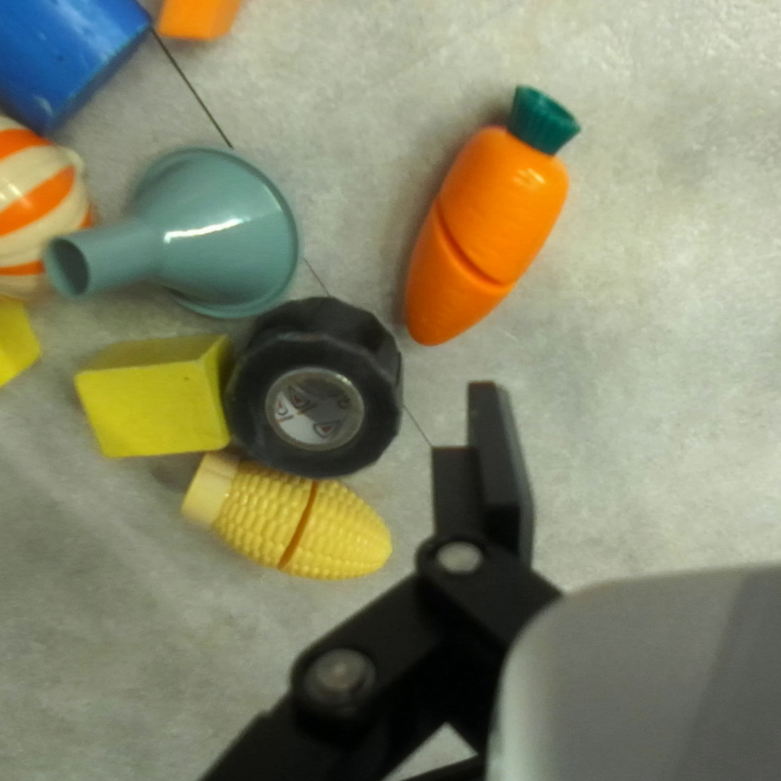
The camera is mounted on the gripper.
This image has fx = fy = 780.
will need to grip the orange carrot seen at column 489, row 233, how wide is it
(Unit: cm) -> 3.4 centimetres
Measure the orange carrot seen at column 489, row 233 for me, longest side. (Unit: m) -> 0.080 metres
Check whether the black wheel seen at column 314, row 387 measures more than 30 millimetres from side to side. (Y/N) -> Y
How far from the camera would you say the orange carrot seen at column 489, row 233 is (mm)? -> 215 millimetres
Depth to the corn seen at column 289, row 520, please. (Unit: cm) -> 26.7 centimetres
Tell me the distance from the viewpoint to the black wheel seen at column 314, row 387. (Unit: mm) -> 244 millimetres
